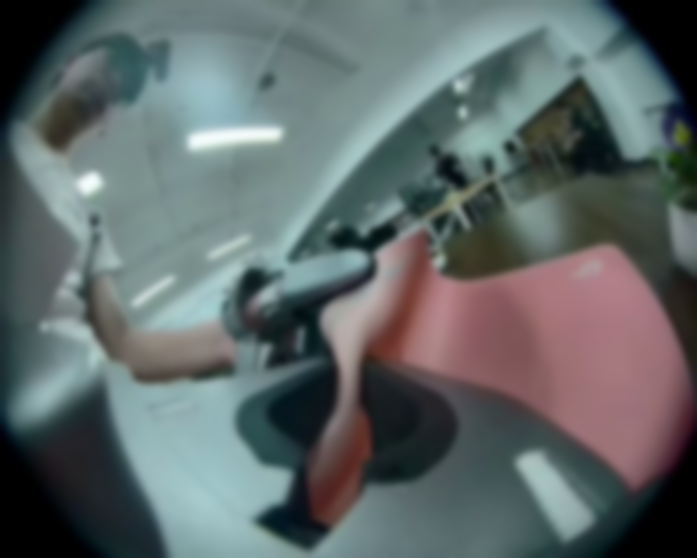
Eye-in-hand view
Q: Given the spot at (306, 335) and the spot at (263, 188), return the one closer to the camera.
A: spot at (306, 335)
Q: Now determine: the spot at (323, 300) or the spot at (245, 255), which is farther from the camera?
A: spot at (245, 255)
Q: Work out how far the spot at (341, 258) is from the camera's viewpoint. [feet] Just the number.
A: 0.4
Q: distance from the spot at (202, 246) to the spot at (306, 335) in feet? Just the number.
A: 17.5
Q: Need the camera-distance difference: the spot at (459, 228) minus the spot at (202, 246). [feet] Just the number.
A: -1.7
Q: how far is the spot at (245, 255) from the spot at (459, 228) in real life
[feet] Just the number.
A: 19.3
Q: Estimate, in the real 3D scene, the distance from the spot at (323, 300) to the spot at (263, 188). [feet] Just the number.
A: 15.4
